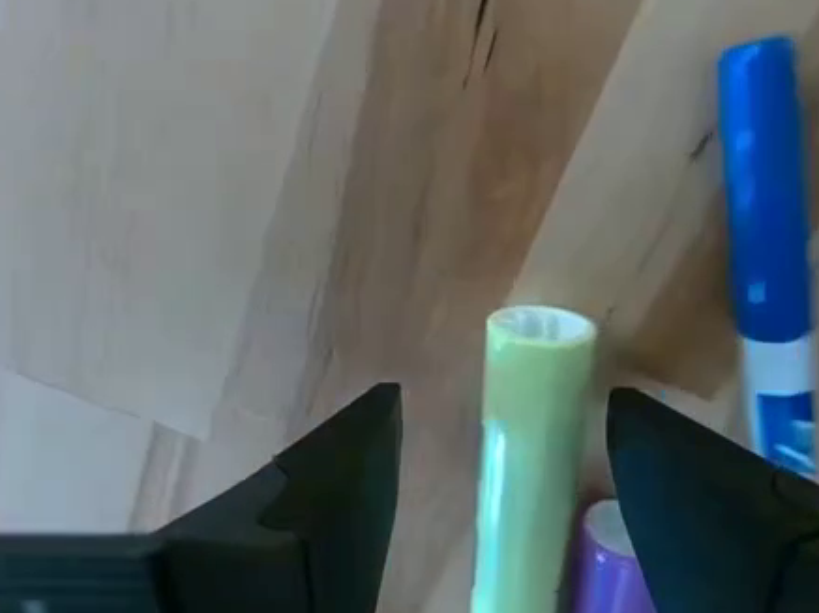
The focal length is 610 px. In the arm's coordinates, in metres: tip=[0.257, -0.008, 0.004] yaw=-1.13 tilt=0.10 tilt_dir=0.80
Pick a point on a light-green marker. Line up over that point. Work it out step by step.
Light-green marker: pixel (516, 462)
Going straight down, the gripper lands at: (515, 420)
Gap right in the picture ≈ 0.000 m
Gap up in the picture ≈ -0.004 m
Picture right, in the arm's axes = (cos(yaw), sin(yaw)) = (cos(-1.13), sin(-1.13)) = (0.427, -0.904)
Picture up, in the arm's axes = (-sin(yaw), cos(yaw)) = (0.904, 0.427)
Move = gap right × picture right + gap up × picture up = 0.000 × (0.427, -0.904) + (-0.004) × (0.904, 0.427) = (-0.004, -0.002) m
Goal = tip + move = (0.257, -0.008) + (-0.004, -0.002) = (0.253, -0.010) m
Distance to move = √((-0.004)² + (-0.002)²) = 0.004 m
Lined up before moving (within 0.02 m)? 0.004 < 0.02, so yes
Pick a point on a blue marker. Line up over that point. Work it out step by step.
Blue marker: pixel (765, 252)
Going straight down, the gripper lands at: (515, 420)
Gap right in the picture ≈ 0.037 m
Gap up in the picture ≈ 0.032 m
Picture right, in the arm's axes = (cos(yaw), sin(yaw)) = (cos(-1.13), sin(-1.13)) = (0.427, -0.904)
Picture up, in the arm's axes = (-sin(yaw), cos(yaw)) = (0.904, 0.427)
Move = gap right × picture right + gap up × picture up = 0.037 × (0.427, -0.904) + 0.032 × (0.904, 0.427) = (0.045, -0.020) m
Goal = tip + move = (0.257, -0.008) + (0.045, -0.020) = (0.302, -0.028) m
Distance to move = √(0.045² + (-0.020)²) = 0.049 m
Lined up before moving (within 0.02 m)? 0.049 ≥ 0.02, so no
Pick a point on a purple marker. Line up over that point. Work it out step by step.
Purple marker: pixel (606, 574)
Going straight down, the gripper lands at: (515, 420)
Gap right in the picture ≈ 0.018 m
Gap up in the picture ≈ -0.030 m
Picture right, in the arm's axes = (cos(yaw), sin(yaw)) = (cos(-1.13), sin(-1.13)) = (0.427, -0.904)
Picture up, in the arm's axes = (-sin(yaw), cos(yaw)) = (0.904, 0.427)
Move = gap right × picture right + gap up × picture up = 0.018 × (0.427, -0.904) + (-0.030) × (0.904, 0.427) = (-0.019, -0.029) m
Goal = tip + move = (0.257, -0.008) + (-0.019, -0.029) = (0.238, -0.037) m
Distance to move = √((-0.019)² + (-0.029)²) = 0.035 m
Lined up before moving (within 0.02 m)? 0.035 ≥ 0.02, so no
